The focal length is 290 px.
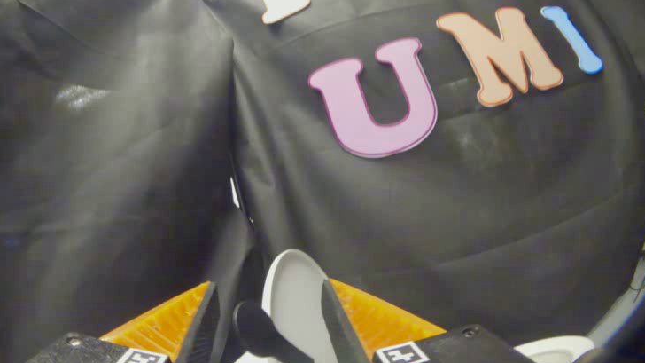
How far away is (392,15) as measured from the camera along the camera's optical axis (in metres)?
0.760

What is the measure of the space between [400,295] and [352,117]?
571 millimetres

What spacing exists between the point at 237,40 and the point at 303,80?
0.369 meters

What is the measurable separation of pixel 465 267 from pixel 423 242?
0.488ft

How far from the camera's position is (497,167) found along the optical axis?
25.82 inches

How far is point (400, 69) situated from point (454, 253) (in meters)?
0.589

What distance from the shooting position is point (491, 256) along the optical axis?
2.073ft

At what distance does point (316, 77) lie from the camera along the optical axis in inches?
31.78

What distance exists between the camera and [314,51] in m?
0.816

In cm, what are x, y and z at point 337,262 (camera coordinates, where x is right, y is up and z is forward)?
(4.5, -25.1, 74.8)

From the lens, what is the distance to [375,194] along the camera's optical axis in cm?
73.5

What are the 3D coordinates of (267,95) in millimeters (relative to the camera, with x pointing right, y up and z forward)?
(-173, 315, 866)

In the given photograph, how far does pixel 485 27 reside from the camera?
0.670 metres

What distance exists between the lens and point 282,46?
2.796 feet
